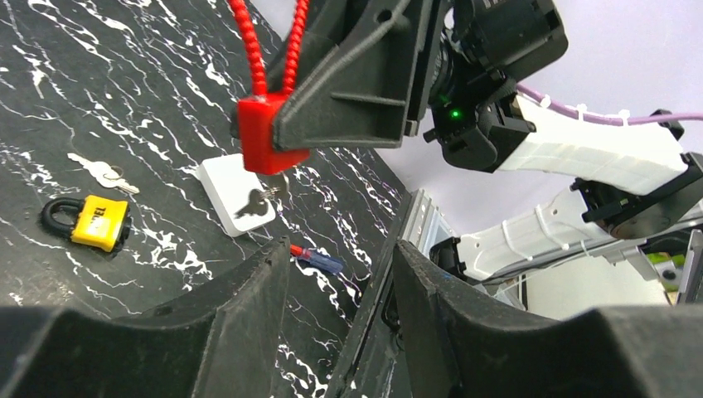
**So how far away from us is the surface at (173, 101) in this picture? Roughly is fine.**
About 0.48 meters from the camera.

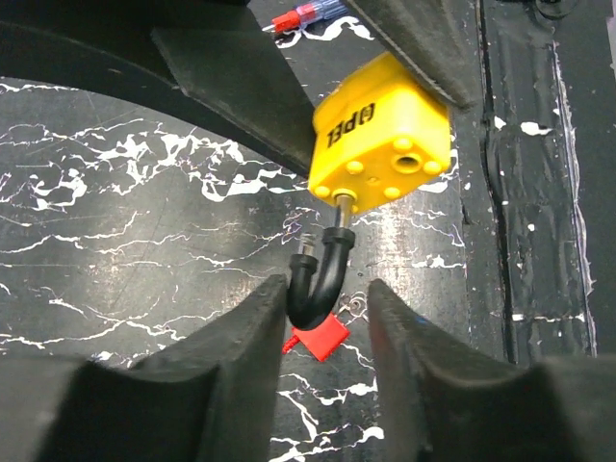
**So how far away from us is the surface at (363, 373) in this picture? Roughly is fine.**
About 0.32 meters from the camera.

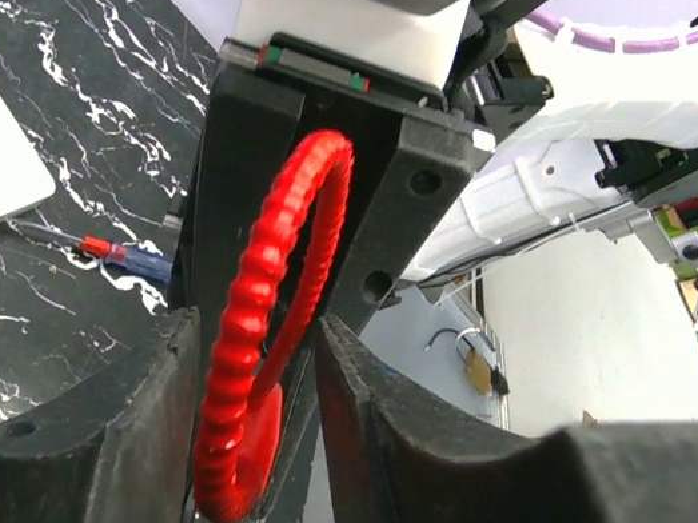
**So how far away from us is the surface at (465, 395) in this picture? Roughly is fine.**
About 0.94 meters from the camera.

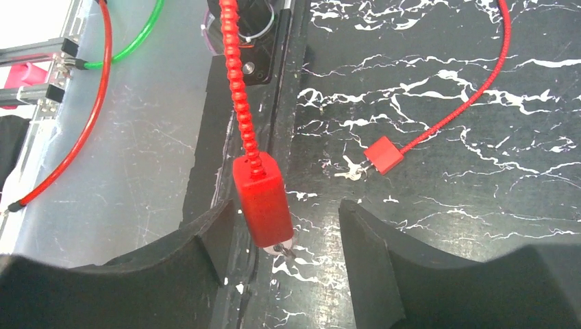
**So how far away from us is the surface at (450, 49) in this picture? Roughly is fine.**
About 0.35 meters from the camera.

